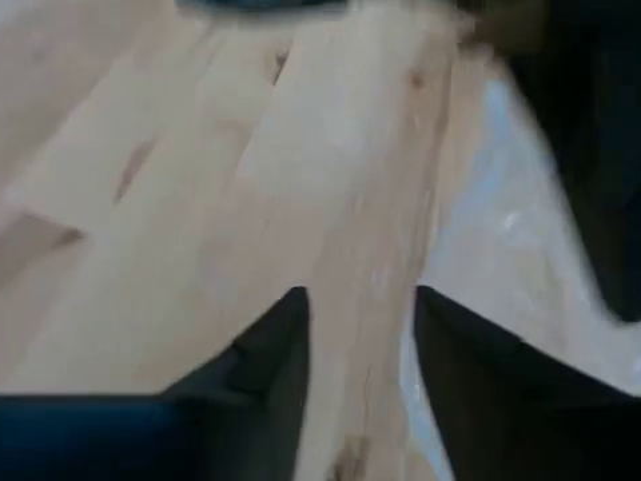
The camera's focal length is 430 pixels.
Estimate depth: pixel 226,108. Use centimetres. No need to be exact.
~26 centimetres.
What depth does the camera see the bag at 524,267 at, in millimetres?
~292 millimetres.
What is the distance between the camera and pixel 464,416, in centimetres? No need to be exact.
~8 centimetres.
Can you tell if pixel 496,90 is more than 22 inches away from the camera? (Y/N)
N.
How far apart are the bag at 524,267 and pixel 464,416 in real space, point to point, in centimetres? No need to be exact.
~24 centimetres.
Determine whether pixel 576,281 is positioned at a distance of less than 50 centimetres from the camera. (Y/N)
Y.
